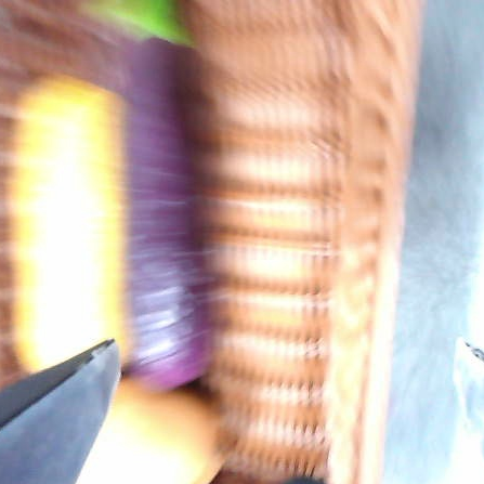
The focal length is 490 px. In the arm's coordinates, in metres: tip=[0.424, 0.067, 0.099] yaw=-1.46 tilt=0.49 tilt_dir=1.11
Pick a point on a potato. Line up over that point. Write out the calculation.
Potato: pixel (148, 455)
Going straight down, the gripper lands at: (370, 302)
Gap right in the picture ≈ -0.012 m
Gap up in the picture ≈ -0.010 m
Picture right, in the arm's axes = (cos(yaw), sin(yaw)) = (cos(-1.46), sin(-1.46)) = (0.111, -0.994)
Picture up, in the arm's axes = (-sin(yaw), cos(yaw)) = (0.994, 0.111)
Move = gap right × picture right + gap up × picture up = -0.012 × (0.111, -0.994) + (-0.010) × (0.994, 0.111) = (-0.011, 0.011) m
New position = tip + move = (0.424, 0.067) + (-0.011, 0.011) = (0.413, 0.078) m
Distance to move = √((-0.011)² + 0.011²) = 0.016 m
Lined up to begin with (within 0.02 m)? 0.016 < 0.02, so yes
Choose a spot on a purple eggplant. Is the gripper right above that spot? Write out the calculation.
Purple eggplant: pixel (165, 217)
Going straight down, the gripper lands at: (370, 302)
Gap right in the picture ≈ -0.072 m
Gap up in the picture ≈ 0.034 m
Picture right, in the arm's axes = (cos(yaw), sin(yaw)) = (cos(-1.46), sin(-1.46)) = (0.111, -0.994)
Picture up, in the arm's axes = (-sin(yaw), cos(yaw)) = (0.994, 0.111)
Move = gap right × picture right + gap up × picture up = -0.072 × (0.111, -0.994) + 0.034 × (0.994, 0.111) = (0.026, 0.075) m
New position = tip + move = (0.424, 0.067) + (0.026, 0.075) = (0.450, 0.142) m
Distance to move = √(0.026² + 0.075²) = 0.079 m
Lined up (within 0.02 m)? 0.079 ≥ 0.02, so no
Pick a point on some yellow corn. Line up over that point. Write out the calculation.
Yellow corn: pixel (67, 217)
Going straight down, the gripper lands at: (370, 302)
Gap right in the picture ≈ -0.118 m
Gap up in the picture ≈ 0.033 m
Picture right, in the arm's axes = (cos(yaw), sin(yaw)) = (cos(-1.46), sin(-1.46)) = (0.111, -0.994)
Picture up, in the arm's axes = (-sin(yaw), cos(yaw)) = (0.994, 0.111)
Move = gap right × picture right + gap up × picture up = -0.118 × (0.111, -0.994) + 0.033 × (0.994, 0.111) = (0.020, 0.121) m
New position = tip + move = (0.424, 0.067) + (0.020, 0.121) = (0.444, 0.188) m
Distance to move = √(0.020² + 0.121²) = 0.123 m
Lined up to begin with (within 0.02 m)? 0.123 ≥ 0.02, so no
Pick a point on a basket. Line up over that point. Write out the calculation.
Basket: pixel (289, 271)
Going straight down, the gripper lands at: (370, 302)
Gap right in the picture ≈ -0.036 m
Gap up in the picture ≈ 0.011 m
Picture right, in the arm's axes = (cos(yaw), sin(yaw)) = (cos(-1.46), sin(-1.46)) = (0.111, -0.994)
Picture up, in the arm's axes = (-sin(yaw), cos(yaw)) = (0.994, 0.111)
Move = gap right × picture right + gap up × picture up = -0.036 × (0.111, -0.994) + 0.011 × (0.994, 0.111) = (0.007, 0.037) m
New position = tip + move = (0.424, 0.067) + (0.007, 0.037) = (0.431, 0.104) m
Distance to move = √(0.007² + 0.037²) = 0.038 m
Lined up to begin with (within 0.02 m)? 0.038 ≥ 0.02, so no
